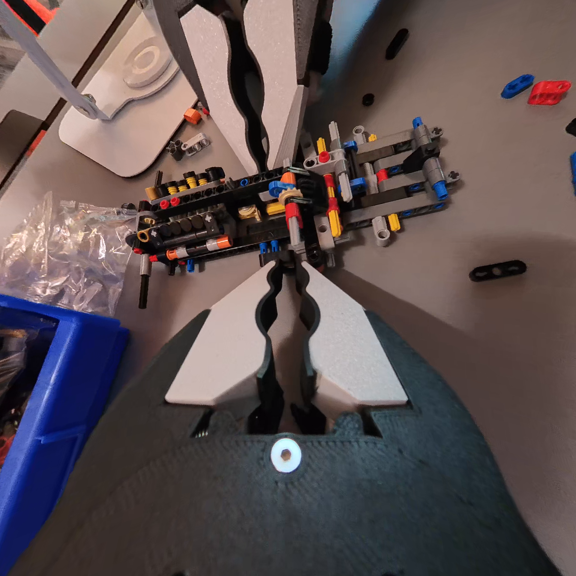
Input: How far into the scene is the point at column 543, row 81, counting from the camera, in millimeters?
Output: About 136 mm from the camera.
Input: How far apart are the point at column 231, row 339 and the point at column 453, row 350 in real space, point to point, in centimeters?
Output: Roughly 11.3 cm in a straight line.
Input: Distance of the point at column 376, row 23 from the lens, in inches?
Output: Close to 7.4 in.
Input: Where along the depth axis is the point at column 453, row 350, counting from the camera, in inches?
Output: Roughly 4.9 in.
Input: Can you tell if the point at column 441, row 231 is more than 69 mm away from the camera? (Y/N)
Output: Y
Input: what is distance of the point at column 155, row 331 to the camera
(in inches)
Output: Maybe 7.0 in.
